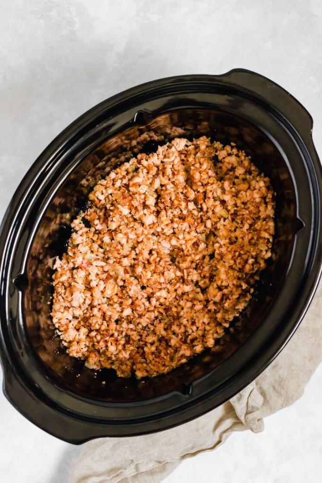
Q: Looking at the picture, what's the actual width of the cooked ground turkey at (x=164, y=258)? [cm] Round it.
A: 16 centimeters or so.
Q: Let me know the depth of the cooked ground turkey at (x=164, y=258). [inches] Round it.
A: About 22 inches from the camera.
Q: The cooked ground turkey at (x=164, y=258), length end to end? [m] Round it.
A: It's about 0.22 meters long.
